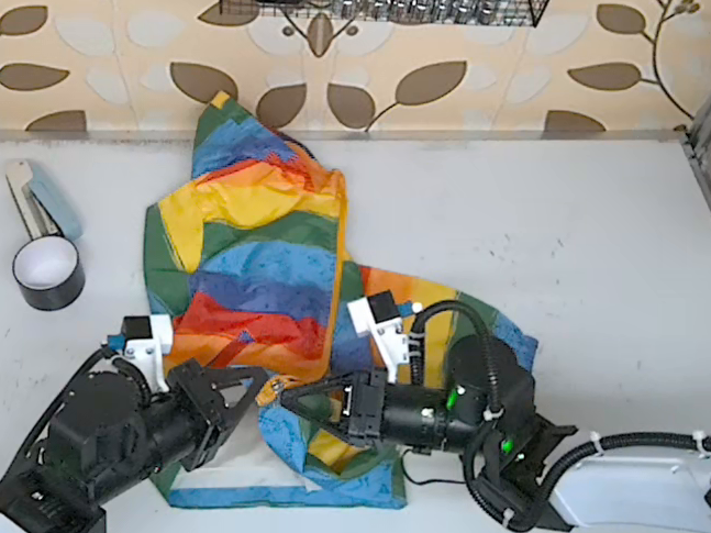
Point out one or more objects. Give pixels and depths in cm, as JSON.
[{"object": "black tape roll", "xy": [47, 270], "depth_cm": 107.7}]
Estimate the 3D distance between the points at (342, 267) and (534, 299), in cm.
25.4
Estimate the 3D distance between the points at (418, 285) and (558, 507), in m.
0.44
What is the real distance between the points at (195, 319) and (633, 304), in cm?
56.3
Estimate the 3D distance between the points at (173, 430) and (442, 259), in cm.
51.7
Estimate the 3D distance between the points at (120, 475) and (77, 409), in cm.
8.8
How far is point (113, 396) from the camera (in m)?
0.63
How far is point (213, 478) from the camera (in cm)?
89.9
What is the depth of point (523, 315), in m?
1.03
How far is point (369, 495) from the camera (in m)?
0.86
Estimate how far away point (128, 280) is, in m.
1.06
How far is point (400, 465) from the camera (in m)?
0.88
